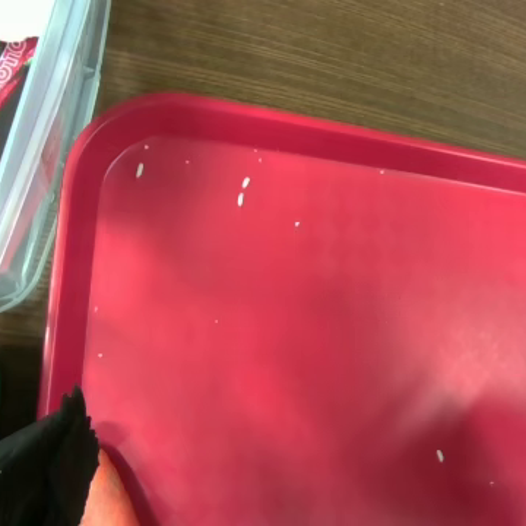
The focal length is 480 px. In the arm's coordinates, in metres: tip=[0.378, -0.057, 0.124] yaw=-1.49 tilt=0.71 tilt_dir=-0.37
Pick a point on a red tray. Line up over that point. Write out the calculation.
Red tray: at (322, 341)
Where the gripper would land: (211, 383)
Offset right in the picture ≈ 0.055 m
Offset up in the picture ≈ 0.020 m
Picture right, in the arm's axes = (cos(yaw), sin(yaw)) = (cos(-1.49), sin(-1.49)) = (0.081, -0.997)
Picture up, in the arm's axes = (-sin(yaw), cos(yaw)) = (0.997, 0.081)
Move = offset right × picture right + offset up × picture up = 0.055 × (0.081, -0.997) + 0.020 × (0.997, 0.081) = (0.024, -0.053) m
New position = tip + move = (0.378, -0.057) + (0.024, -0.053) = (0.402, -0.110) m
Distance to move = √(0.024² + (-0.053)²) = 0.058 m
Lined up before moving (within 0.02 m)? 0.058 ≥ 0.02, so no
